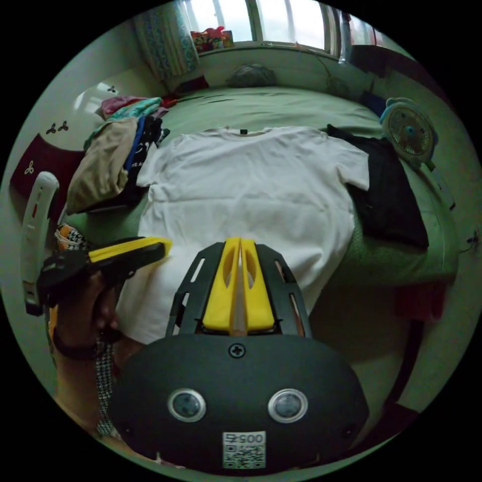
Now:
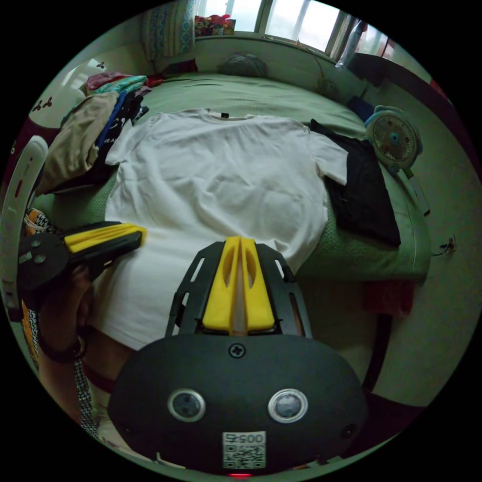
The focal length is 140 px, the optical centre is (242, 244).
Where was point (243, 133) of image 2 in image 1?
[263, 147]
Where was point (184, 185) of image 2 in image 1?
[212, 205]
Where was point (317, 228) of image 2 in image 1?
[345, 237]
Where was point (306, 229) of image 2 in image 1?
[333, 239]
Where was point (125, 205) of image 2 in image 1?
[157, 224]
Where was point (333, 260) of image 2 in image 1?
[361, 268]
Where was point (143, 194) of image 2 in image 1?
[174, 214]
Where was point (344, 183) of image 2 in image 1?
[367, 188]
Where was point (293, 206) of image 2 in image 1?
[319, 216]
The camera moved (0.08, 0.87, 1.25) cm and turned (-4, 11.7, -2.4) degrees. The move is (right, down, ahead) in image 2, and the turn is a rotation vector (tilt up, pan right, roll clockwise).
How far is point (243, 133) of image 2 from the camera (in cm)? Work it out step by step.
In image 1: (263, 147)
Lens distortion: too large to triangulate
Depth ≈ 29.7 cm
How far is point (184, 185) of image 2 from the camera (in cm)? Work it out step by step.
In image 1: (212, 205)
Lens distortion: too large to triangulate
Depth ≈ 24.6 cm
